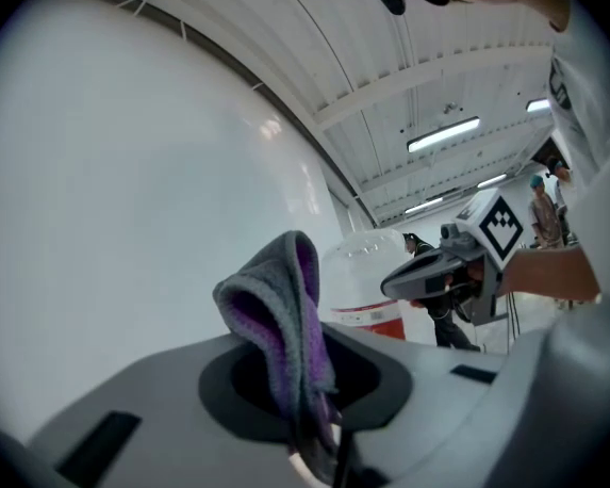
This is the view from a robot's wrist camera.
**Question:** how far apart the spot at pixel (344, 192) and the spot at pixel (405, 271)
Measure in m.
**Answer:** 2.77 m.

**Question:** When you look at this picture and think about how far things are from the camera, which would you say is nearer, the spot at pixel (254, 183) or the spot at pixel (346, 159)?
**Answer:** The spot at pixel (254, 183).

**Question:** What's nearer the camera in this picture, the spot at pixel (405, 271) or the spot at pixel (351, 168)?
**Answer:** The spot at pixel (405, 271).

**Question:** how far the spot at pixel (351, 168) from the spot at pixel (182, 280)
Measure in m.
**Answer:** 2.87 m.

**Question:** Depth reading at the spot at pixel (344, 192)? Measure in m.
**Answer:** 2.75 m.

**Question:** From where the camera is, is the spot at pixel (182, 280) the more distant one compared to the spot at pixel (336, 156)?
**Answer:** No.

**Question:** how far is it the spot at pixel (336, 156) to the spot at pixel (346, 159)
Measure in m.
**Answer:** 0.46 m.

